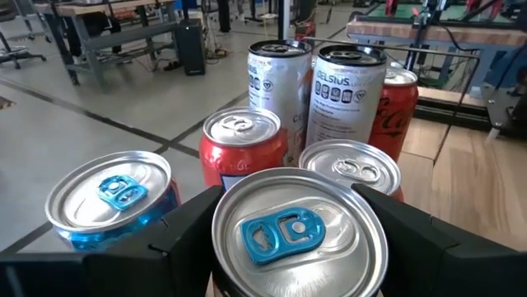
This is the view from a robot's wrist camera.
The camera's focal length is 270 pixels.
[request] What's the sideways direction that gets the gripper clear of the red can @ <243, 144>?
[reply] Right
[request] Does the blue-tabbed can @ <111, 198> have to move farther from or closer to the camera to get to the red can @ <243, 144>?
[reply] Farther
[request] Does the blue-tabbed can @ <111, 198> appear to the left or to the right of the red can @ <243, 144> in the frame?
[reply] Left
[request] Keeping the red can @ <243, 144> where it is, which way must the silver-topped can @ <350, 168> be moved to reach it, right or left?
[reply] Left
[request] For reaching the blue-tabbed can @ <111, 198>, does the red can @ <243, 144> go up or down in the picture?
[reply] Down
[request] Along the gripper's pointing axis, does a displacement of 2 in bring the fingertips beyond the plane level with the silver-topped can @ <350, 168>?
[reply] Yes
